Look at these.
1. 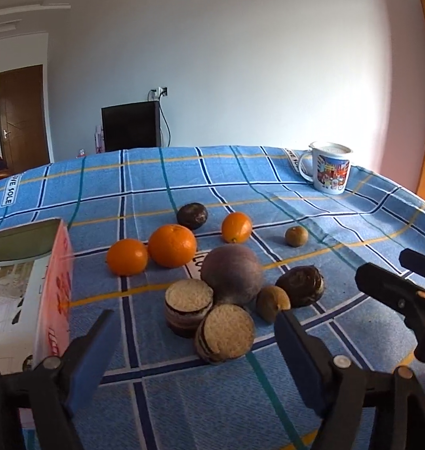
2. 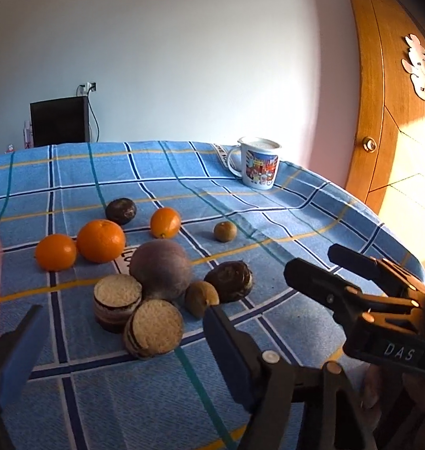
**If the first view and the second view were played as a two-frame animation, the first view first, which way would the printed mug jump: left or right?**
Left

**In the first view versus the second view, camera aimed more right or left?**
Left

